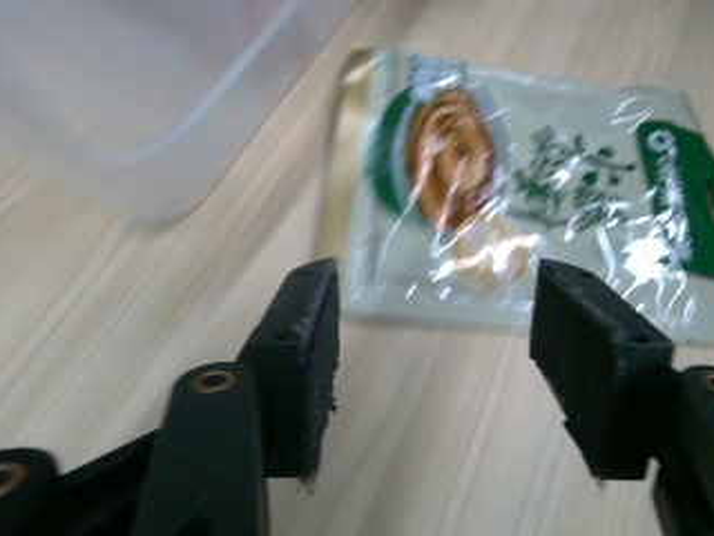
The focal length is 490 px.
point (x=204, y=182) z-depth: 17.2cm
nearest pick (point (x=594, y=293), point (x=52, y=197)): point (x=594, y=293)
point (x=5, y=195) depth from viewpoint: 18.0cm
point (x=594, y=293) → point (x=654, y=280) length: 12.6cm
